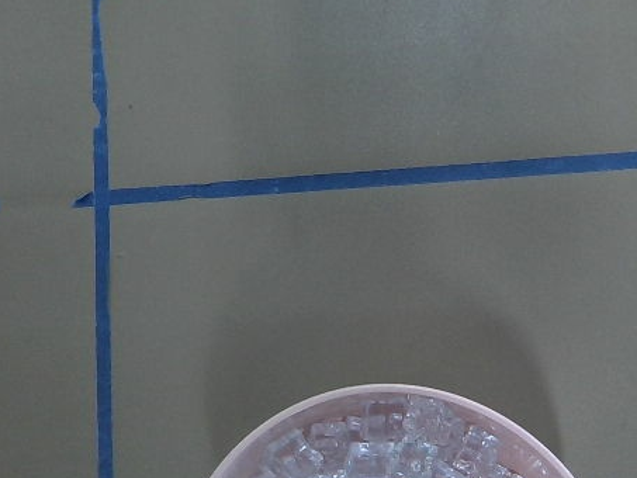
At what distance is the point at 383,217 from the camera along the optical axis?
395 mm

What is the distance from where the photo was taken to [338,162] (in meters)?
0.403

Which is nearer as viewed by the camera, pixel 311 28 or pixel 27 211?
pixel 311 28

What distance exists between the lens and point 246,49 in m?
0.420

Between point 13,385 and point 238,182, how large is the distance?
196mm

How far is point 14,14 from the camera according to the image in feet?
1.483

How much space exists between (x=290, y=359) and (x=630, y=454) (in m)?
0.206

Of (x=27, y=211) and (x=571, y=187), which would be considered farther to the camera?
(x=27, y=211)

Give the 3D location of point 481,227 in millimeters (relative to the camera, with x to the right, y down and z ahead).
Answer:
(98, -7, 383)

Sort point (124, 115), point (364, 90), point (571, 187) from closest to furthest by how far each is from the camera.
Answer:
point (571, 187), point (364, 90), point (124, 115)

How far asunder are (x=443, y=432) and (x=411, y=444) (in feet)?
0.062

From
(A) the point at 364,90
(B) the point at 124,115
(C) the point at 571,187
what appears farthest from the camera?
(B) the point at 124,115

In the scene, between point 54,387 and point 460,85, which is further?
point 54,387

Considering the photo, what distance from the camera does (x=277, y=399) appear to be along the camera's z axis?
400mm

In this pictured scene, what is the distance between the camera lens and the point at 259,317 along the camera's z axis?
406 mm

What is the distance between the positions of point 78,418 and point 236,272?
13.8cm

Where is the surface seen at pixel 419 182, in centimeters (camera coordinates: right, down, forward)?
(6.2, -3.5, 39.2)

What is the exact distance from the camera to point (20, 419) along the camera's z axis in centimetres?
43.1

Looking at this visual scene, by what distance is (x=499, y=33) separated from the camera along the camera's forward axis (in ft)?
1.278

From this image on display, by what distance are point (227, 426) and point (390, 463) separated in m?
0.118

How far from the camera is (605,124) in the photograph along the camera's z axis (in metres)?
0.374

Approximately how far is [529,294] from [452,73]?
142mm

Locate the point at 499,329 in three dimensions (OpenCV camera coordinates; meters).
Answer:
(0.107, 0.054, 0.377)
